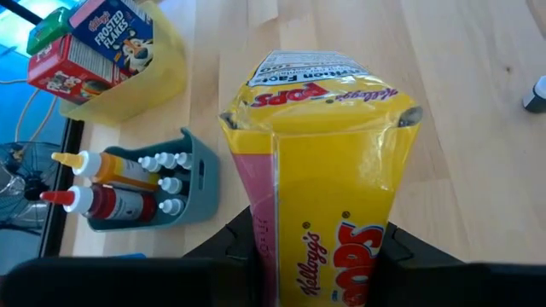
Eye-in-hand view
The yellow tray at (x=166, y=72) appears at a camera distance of 0.37 meters.
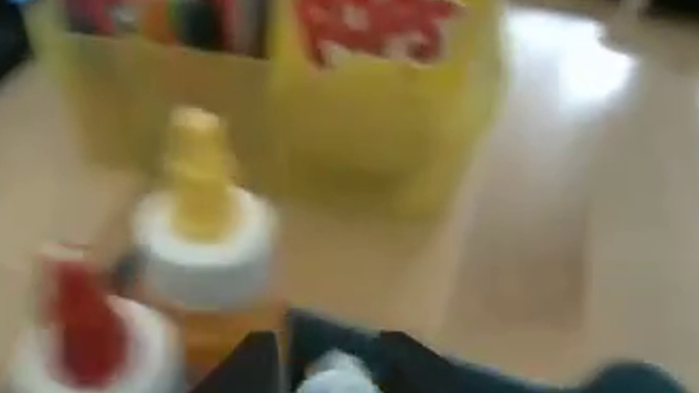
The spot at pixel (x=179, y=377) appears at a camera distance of 0.12 meters.
